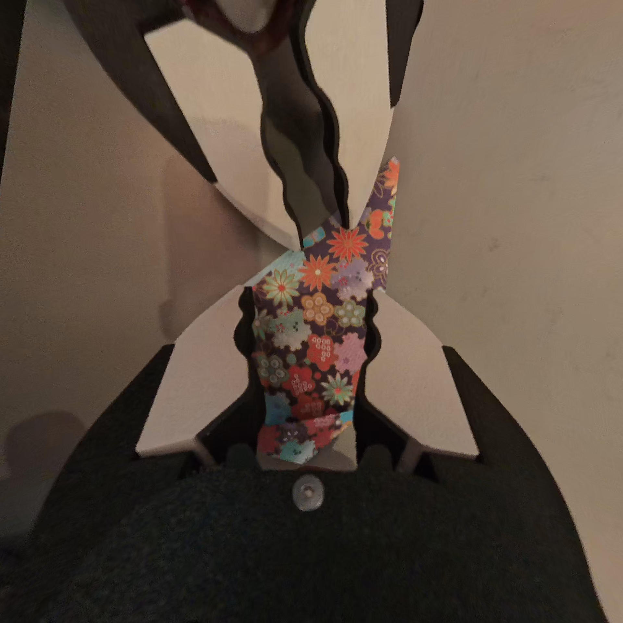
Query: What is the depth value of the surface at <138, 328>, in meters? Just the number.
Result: 0.15
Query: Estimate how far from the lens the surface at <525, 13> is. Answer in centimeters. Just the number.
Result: 14
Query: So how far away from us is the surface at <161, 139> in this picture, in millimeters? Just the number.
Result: 144
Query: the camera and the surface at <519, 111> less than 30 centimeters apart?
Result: Yep.
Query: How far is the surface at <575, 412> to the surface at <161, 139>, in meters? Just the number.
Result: 0.29
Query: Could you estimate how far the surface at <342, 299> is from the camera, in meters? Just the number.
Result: 0.15
